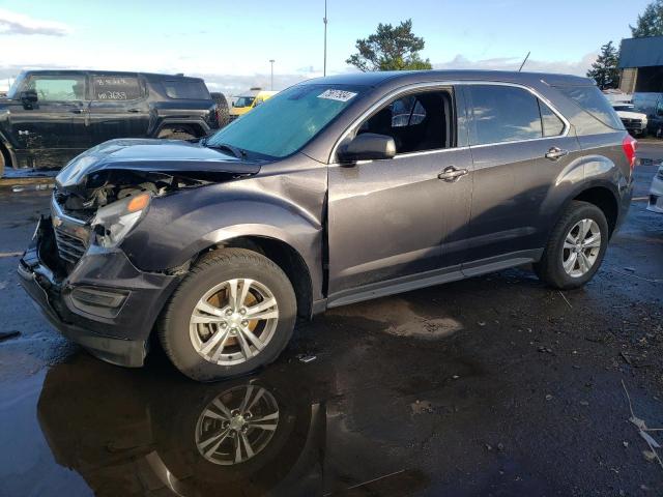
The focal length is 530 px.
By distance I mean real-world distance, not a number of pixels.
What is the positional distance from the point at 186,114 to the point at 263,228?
8.89m

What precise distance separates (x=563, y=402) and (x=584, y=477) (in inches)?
27.0

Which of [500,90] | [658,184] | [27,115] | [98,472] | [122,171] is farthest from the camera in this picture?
[27,115]

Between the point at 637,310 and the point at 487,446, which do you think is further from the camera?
the point at 637,310

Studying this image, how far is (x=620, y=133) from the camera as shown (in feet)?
16.0

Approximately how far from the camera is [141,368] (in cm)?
337

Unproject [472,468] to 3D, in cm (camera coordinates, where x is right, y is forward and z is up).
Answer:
(67, 255, -105)

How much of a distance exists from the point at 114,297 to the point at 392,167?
76.1 inches

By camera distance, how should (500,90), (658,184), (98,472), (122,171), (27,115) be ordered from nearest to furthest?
(98,472)
(122,171)
(500,90)
(658,184)
(27,115)

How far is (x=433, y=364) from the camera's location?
3539mm

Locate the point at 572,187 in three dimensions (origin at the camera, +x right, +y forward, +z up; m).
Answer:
(2.04, 4.53, 0.51)

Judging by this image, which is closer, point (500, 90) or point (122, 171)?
point (122, 171)

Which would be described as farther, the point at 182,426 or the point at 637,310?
the point at 637,310

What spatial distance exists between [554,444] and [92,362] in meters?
2.79

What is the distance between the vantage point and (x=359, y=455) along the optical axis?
8.63ft

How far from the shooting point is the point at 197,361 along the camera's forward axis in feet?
10.3

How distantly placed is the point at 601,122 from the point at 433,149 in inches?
75.9

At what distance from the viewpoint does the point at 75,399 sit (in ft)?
9.97

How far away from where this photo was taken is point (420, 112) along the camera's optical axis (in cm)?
442

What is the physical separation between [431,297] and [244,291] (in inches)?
81.8

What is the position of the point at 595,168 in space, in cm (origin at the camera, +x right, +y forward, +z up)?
(229, 464, 70)

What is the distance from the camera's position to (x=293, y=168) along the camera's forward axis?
3338mm

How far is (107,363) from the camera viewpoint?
3.44 meters
